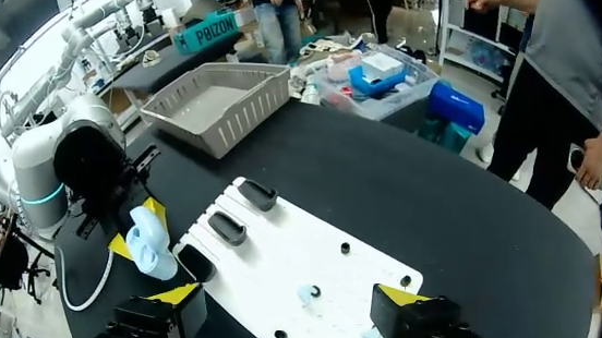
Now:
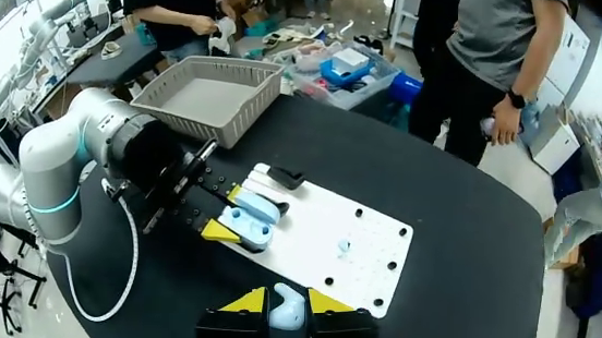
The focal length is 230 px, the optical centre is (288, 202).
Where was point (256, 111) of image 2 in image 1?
[254, 118]
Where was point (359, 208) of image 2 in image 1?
[346, 242]
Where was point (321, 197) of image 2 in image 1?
[300, 223]
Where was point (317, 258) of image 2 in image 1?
[276, 303]
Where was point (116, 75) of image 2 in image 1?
[150, 82]
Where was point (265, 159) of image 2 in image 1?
[247, 173]
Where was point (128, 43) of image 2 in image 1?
[170, 51]
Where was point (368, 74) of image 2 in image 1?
[402, 82]
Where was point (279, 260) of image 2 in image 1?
[234, 297]
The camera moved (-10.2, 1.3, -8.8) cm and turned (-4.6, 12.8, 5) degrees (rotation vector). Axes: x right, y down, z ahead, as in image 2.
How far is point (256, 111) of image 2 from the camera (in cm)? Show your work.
Same point in image 1: (254, 118)
Lens distortion: too large to triangulate
Estimated depth ≈ 47.4 cm
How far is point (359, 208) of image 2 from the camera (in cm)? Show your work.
Same point in image 1: (346, 242)
Lens distortion: small
With the camera's turn undone = (346, 242) rotated by (4.6, -12.8, -5) degrees = (295, 219)
Parallax in x = 295 - 359 = -64 px
Pixels from centre = 295 - 288 = 7 px
Depth = (focal length · move right - pixels from centre · move ahead) / parallax = (230 · (-10.2) - 7 · (-8.8)) / (-64) = (-2346 - (-61.6)) / (-64) = -2284.4 / (-64) = 35.7 cm
